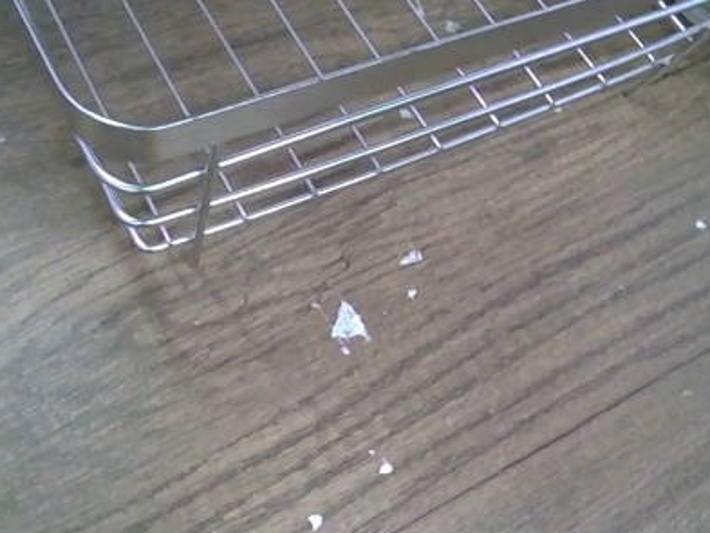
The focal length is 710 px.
What's the z-distance of point (551,456) from the camera? Round it. Answer: I'd say 27 centimeters.
Compare the brown wooden table seen at (246,438) with point (691,78): which one is closer to the camera? Answer: The brown wooden table seen at (246,438) is nearer the lens.
camera to point (430,143) distance pls
Round it. Answer: The depth is 33 centimeters.
What's the distance from my viewpoint to point (56,58)? Round it. Answer: Depth: 31 centimeters.
Find the distance between point (96,109) and the camera. Round it. Answer: 31 centimeters.
What's the distance to point (130,237) from the camera position? Round it. Answer: Maybe 26 centimeters.
Between point (430,143) and the brown wooden table seen at (246,438), what's the distance? Round it. Answer: About 16 centimeters apart.
Depth reading at point (580,22)? Round it. Answer: Its depth is about 22 centimeters.
